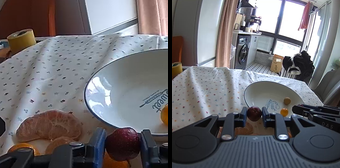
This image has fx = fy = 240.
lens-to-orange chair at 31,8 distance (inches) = 50.0
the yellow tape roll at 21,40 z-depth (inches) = 25.5
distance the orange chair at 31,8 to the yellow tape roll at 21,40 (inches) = 27.6
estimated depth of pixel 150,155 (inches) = 3.7
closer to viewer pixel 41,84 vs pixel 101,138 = pixel 101,138
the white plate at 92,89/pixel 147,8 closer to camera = white plate at 92,89
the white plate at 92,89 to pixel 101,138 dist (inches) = 8.2
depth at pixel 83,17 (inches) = 44.6
